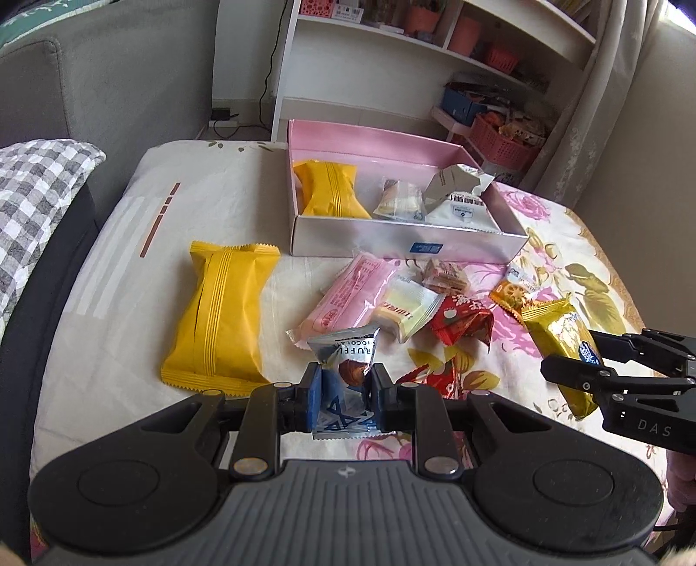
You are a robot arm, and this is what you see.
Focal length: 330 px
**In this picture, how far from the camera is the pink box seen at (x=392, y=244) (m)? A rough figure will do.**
Approximately 0.28 m.

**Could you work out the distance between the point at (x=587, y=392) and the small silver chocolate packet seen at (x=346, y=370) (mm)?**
I'd say 142 mm.

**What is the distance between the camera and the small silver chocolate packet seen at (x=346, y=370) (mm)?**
143 mm, roughly.

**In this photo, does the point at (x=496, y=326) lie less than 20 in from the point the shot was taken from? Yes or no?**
Yes.

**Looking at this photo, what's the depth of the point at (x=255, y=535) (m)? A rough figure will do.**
It's about 0.04 m away.

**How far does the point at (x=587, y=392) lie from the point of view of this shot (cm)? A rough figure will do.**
Looks like 14 cm.

